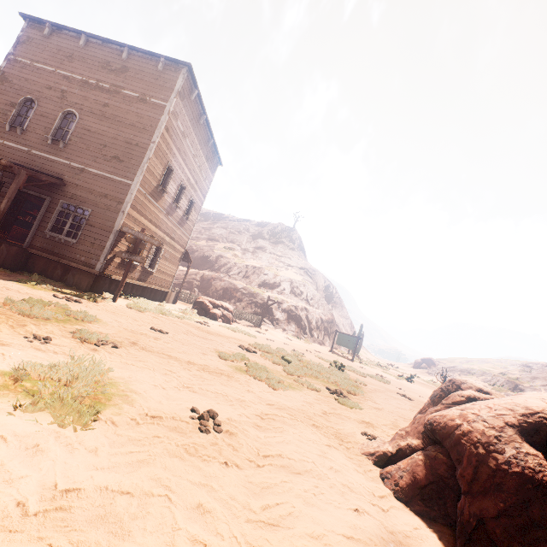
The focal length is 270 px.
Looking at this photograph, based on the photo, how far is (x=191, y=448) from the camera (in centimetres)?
288

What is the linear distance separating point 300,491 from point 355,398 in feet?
20.8

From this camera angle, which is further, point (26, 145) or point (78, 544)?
point (26, 145)

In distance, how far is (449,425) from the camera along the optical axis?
130 inches

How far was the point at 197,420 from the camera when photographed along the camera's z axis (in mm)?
3594

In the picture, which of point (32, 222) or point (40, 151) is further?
point (32, 222)

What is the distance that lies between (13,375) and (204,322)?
11.7 m

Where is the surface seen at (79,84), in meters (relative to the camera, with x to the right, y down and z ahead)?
(-8.87, -8.64, 12.48)

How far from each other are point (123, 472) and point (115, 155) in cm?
1312

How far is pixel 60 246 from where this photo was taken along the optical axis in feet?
37.1

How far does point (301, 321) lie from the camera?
95.8 ft

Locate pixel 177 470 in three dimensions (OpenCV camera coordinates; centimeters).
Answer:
(-87, 178, 247)

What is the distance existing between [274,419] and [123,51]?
16.7 m

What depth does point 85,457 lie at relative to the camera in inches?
89.6

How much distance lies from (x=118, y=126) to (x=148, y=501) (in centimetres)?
1436

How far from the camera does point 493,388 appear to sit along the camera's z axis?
27531 millimetres

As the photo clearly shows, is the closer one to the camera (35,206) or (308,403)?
(308,403)

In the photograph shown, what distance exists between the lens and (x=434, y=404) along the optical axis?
4766mm

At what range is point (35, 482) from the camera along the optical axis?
6.12 feet

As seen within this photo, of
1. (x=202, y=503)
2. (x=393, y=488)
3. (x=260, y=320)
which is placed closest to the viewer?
(x=202, y=503)

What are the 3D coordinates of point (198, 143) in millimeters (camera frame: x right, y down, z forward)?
(-4452, -7759, 16281)

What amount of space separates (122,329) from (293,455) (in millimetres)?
5907

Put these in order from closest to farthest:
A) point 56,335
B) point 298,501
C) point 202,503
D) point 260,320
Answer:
point 202,503, point 298,501, point 56,335, point 260,320
